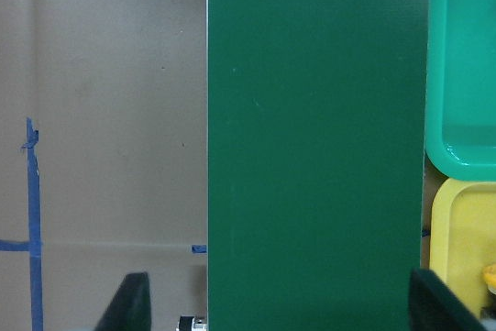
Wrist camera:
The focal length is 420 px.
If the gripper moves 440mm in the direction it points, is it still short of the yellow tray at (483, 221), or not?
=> No.
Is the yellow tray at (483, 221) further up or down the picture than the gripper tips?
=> Up.
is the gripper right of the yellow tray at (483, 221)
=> No.
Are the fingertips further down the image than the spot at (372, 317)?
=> No.
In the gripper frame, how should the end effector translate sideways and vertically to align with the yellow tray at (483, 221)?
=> 191mm to the right and 41mm down.
